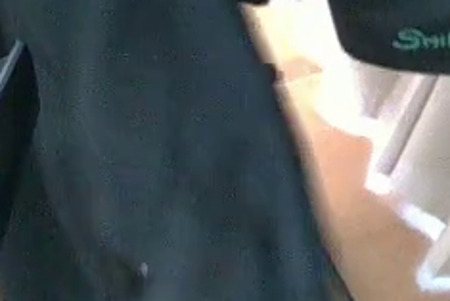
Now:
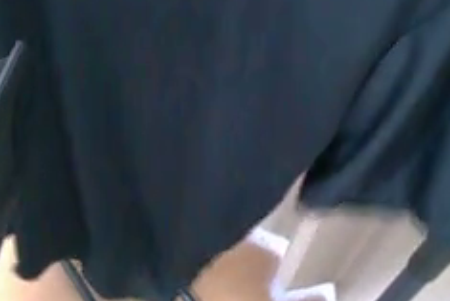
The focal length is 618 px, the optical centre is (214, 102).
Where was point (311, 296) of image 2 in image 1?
out of view
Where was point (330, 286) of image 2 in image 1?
out of view
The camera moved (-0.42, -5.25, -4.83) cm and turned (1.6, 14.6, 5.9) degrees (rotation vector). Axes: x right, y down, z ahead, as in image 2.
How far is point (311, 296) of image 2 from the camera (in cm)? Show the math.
Same point in image 1: out of view, so can't triangulate
Depth ~ 121.7 cm
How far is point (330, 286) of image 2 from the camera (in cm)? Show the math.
Same point in image 1: out of view, so can't triangulate
Depth ~ 123.8 cm
